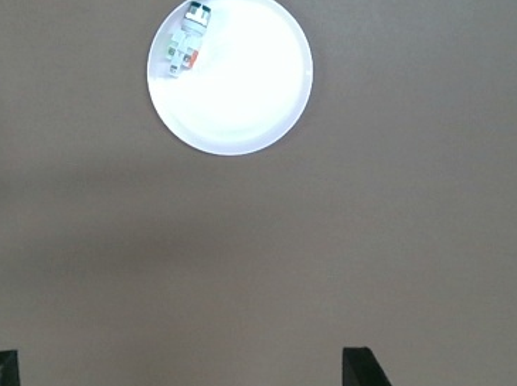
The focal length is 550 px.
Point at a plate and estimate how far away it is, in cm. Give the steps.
Location: (240, 98)
Endpoints: (148, 72), (312, 72)
Span in the image = 312 − 148 = 164 px
Physical span ≈ 18.4 cm
Distance = focal length × physical span ÷ span in the image = 550 × 18.4 ÷ 164 = 61.7 cm
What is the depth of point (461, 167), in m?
0.631
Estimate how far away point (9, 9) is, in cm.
62.4
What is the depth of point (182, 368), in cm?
68.3
